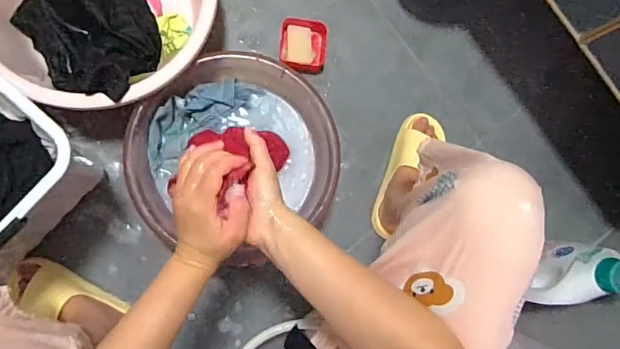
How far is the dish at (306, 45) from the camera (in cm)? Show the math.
Edges: (302, 18), (302, 73)
Real size: about 10.7 cm
Size in the image = 73 - 18 = 55 px
Focal length: about 440 px
Distance from the camera = focal length * real size / size in the image = 440 * 10.7 / 55 = 85.6 cm
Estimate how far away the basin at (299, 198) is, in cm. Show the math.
Edges: (122, 152), (340, 152)
Real size: about 38.7 cm
Size in the image = 340 - 122 = 218 px
Distance from the camera = focal length * real size / size in the image = 440 * 38.7 / 218 = 78.1 cm
